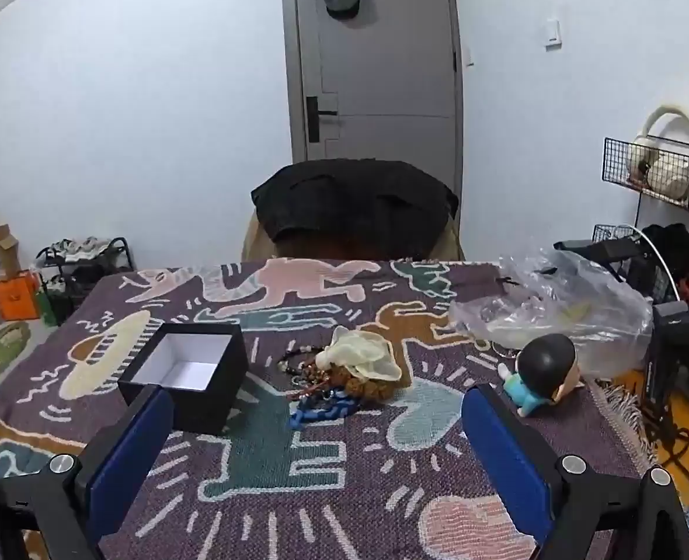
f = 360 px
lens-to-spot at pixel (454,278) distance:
60.1 centimetres
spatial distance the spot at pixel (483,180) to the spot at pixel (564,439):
147.6 centimetres
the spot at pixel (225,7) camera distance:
135.3 centimetres
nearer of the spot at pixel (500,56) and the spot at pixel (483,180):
The spot at pixel (500,56)
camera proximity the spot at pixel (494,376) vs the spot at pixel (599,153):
The spot at pixel (494,376)
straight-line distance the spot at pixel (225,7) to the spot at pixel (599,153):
174.2 centimetres
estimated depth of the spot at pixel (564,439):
28.2 centimetres
